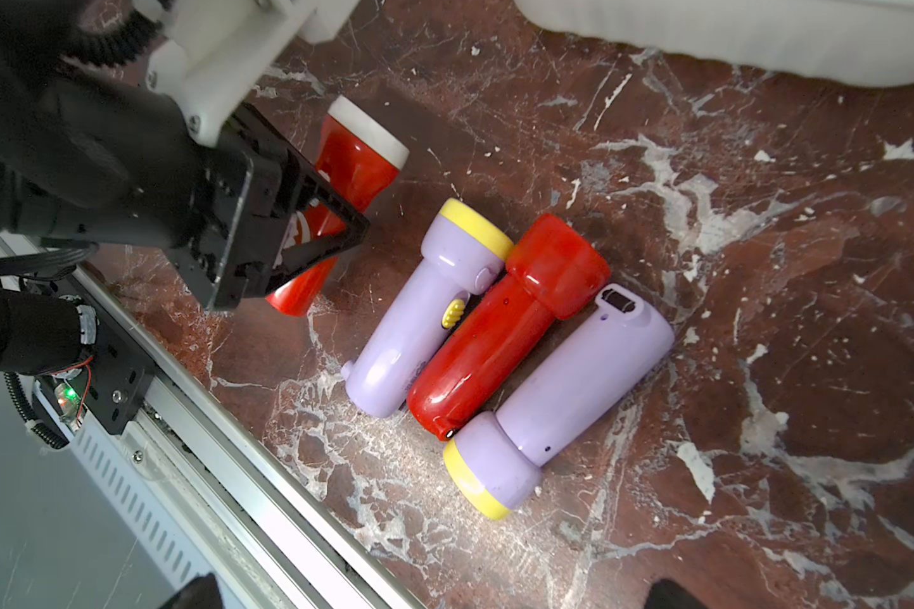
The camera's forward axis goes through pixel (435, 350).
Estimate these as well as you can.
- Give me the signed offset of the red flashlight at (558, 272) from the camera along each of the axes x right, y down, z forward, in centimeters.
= (6.2, -3.5, 20.2)
